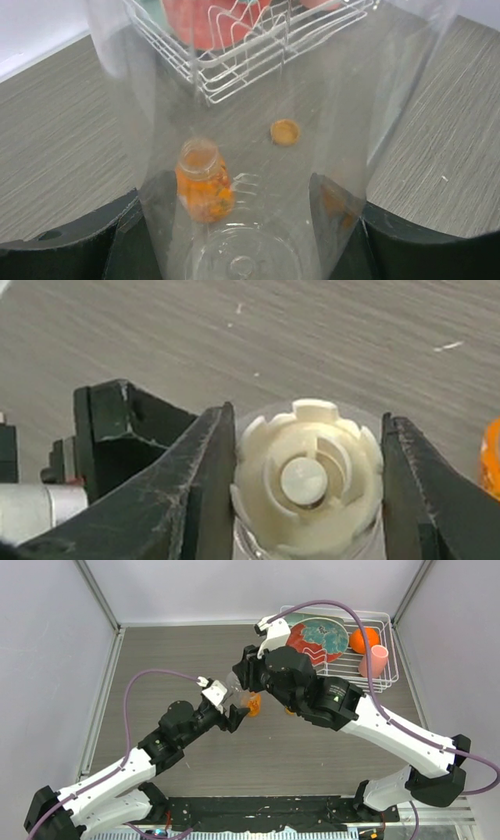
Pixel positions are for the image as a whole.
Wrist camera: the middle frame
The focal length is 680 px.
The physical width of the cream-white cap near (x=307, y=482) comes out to 3.1 cm.
